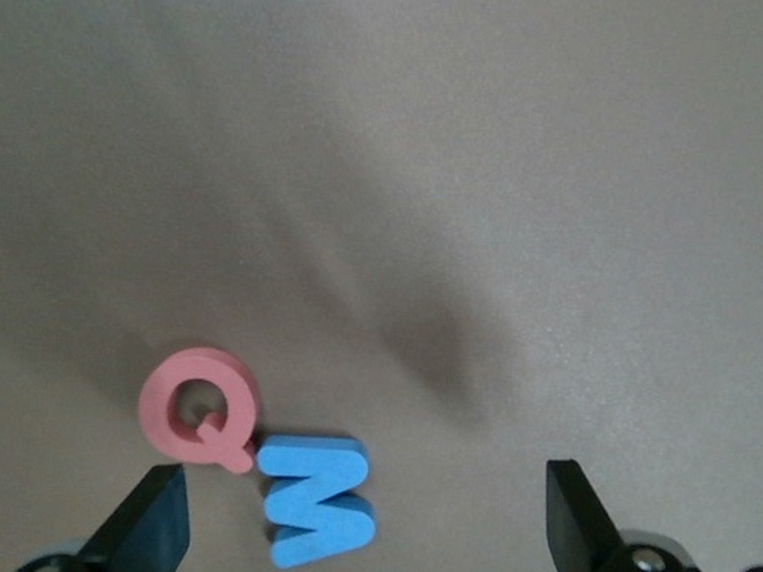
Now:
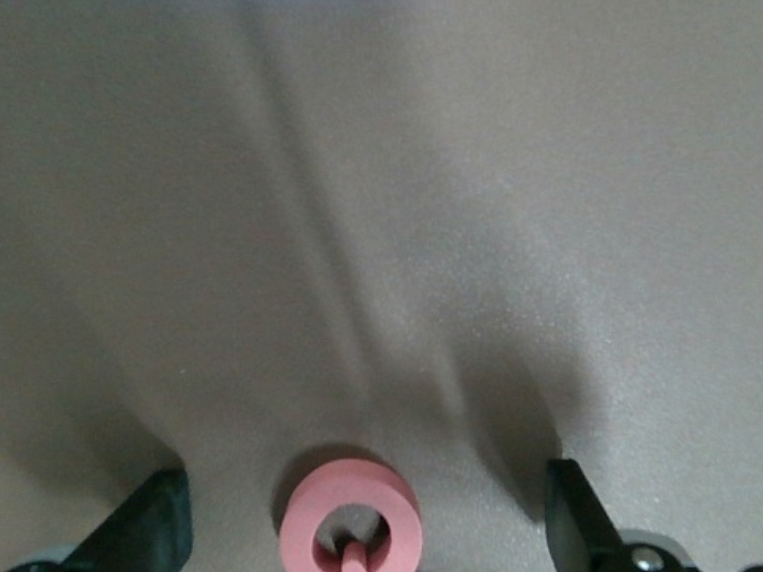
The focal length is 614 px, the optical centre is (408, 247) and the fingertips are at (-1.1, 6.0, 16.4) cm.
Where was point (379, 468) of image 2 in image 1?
[217, 352]
